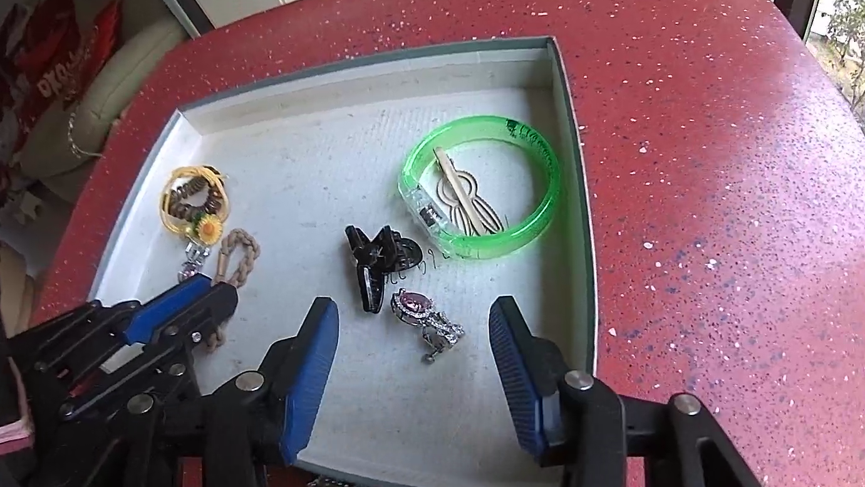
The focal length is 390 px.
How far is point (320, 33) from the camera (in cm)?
32.9
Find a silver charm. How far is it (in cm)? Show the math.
Location: (409, 307)
Opposite edges: (403, 289), (448, 349)
Apparent size = √((448 - 403)² + (349 - 289)²) = 75 px
Actual size ≈ 3.1 cm
Distance = focal length × actual size / apparent size = 390 × 3.1 / 75 = 16.1 cm
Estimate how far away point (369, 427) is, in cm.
14.1
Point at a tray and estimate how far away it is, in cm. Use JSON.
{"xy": [309, 148], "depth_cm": 23.8}
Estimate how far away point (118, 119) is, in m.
0.814
